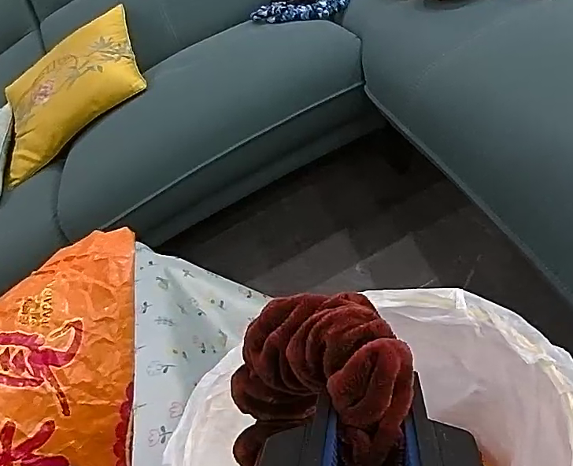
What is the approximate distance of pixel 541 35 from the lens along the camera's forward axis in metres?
0.60

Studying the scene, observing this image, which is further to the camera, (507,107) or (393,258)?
(393,258)

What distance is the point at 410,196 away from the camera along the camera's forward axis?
110.6 cm

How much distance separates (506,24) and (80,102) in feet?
2.96

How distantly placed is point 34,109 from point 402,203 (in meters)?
0.94

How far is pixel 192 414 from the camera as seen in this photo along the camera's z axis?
1.023 feet

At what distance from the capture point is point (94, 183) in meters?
0.93

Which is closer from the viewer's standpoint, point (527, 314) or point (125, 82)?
point (527, 314)

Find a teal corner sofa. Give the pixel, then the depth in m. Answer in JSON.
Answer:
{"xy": [564, 97], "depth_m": 0.503}

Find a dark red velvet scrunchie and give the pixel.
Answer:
(323, 372)

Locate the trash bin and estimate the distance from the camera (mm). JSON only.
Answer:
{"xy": [524, 364], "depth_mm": 265}

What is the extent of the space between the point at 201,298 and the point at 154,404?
17.6 cm

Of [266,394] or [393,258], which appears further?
[393,258]

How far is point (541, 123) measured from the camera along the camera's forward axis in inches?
19.57

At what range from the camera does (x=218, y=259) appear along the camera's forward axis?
3.980 feet

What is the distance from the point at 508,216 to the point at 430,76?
0.889 ft

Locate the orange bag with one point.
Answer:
(40,364)

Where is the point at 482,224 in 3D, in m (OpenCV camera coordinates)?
(0.406, -0.021, 0.963)

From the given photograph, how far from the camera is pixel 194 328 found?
18.97 inches

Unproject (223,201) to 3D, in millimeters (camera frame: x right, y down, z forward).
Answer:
(-134, -67, 1025)

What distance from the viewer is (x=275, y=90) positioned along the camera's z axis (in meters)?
0.92
